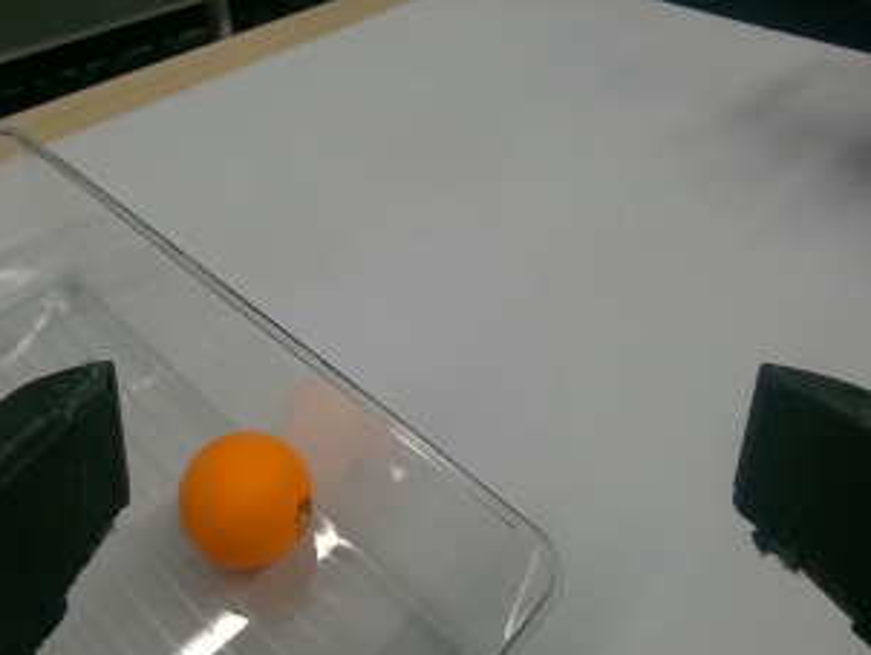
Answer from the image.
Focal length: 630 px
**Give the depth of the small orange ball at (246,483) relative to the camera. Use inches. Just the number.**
7.1

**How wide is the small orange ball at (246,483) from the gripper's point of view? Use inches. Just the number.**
1.5

